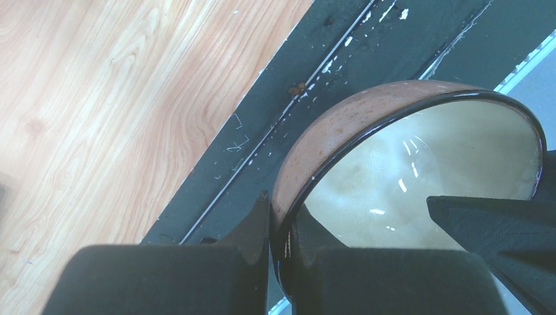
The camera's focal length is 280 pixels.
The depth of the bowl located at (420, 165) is 163 mm.
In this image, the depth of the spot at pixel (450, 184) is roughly 161 mm.
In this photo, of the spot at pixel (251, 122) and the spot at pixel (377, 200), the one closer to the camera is the spot at pixel (377, 200).
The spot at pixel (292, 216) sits 101 mm from the camera.
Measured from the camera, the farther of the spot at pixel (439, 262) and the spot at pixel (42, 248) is the spot at pixel (42, 248).
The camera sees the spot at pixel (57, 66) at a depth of 199 mm.
